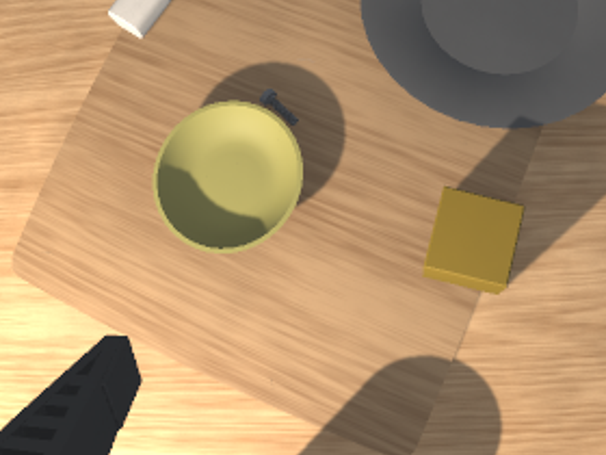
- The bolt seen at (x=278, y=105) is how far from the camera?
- 453 millimetres
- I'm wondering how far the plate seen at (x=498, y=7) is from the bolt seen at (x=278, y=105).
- 163 millimetres
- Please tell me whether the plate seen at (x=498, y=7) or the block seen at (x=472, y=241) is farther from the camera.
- the plate
